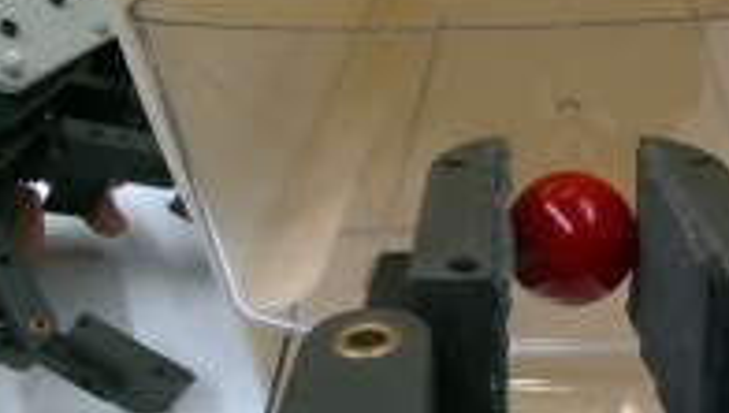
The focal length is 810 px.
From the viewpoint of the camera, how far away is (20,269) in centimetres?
26.3

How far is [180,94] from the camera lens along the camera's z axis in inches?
5.19

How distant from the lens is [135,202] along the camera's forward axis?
38.7 centimetres

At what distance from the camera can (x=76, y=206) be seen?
337 mm

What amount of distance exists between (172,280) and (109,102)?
2.93 inches

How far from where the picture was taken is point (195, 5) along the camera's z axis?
5.69 inches

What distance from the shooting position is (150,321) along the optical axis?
1.058ft

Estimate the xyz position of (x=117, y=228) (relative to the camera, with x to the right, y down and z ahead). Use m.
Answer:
(-0.096, 0.008, 0.346)

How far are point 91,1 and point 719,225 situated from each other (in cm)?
22.6

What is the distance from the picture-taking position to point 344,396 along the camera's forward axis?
2.52 inches

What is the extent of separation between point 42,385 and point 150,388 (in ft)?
0.19

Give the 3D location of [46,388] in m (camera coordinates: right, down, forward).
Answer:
(-0.106, 0.061, 0.303)

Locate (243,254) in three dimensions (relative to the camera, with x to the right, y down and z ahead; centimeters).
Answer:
(-2.1, 0.8, 15.1)

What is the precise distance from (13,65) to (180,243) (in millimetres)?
141

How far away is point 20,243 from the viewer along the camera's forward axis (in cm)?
31.1

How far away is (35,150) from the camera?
29.0 centimetres
